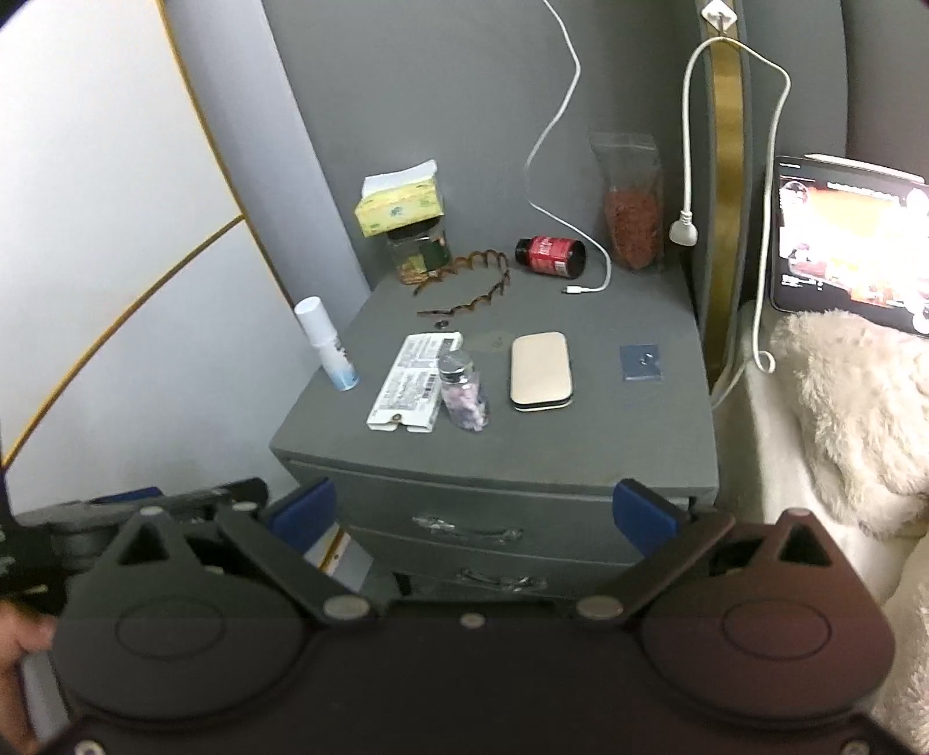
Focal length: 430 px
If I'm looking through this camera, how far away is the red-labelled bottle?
Maybe 21.6 inches.
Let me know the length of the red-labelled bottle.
Somewhere around 3.8 inches.
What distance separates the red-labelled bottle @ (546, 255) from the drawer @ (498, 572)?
Roughly 16.8 inches.
